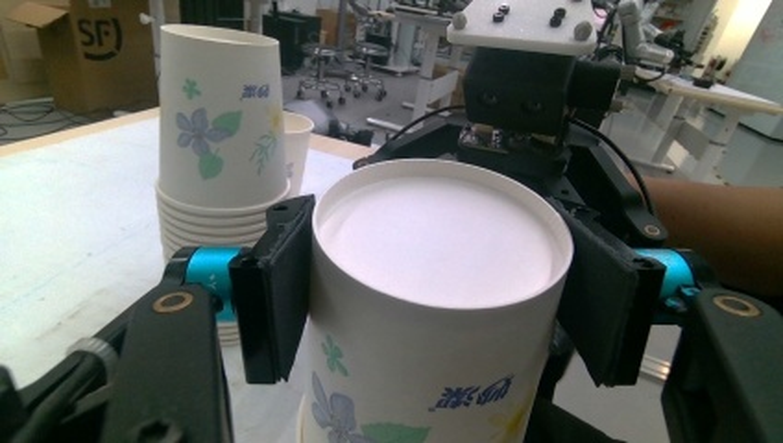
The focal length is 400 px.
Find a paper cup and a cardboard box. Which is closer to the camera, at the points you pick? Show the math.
Paper cup: at (444, 250), depth ≈ 7.9 cm
Cardboard box: at (93, 35), depth ≈ 199.4 cm
Depths: 7.9 < 199.4
Answer: paper cup
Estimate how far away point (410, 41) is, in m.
4.32
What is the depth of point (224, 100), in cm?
18.2
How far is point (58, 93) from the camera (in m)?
2.14
